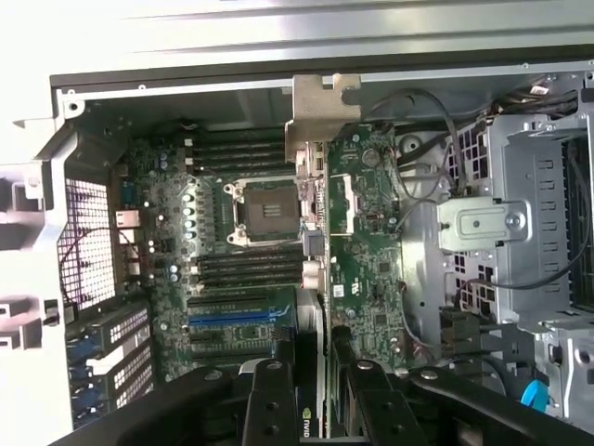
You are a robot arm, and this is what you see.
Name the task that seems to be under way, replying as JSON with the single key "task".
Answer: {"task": "installing or removing a graphics card in a computer"}
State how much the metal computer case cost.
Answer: Can't tell from the photo.
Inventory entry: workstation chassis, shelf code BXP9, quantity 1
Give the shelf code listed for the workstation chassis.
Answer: BXP9
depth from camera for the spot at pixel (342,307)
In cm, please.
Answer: About 41.1 centimetres
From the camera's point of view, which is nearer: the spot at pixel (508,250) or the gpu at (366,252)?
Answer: The spot at pixel (508,250)
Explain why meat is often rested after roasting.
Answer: Resting lets the juices settle back into the meat so that fewer run out when it is cut.
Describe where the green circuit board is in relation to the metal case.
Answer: The green circuit board is inside the metal case.
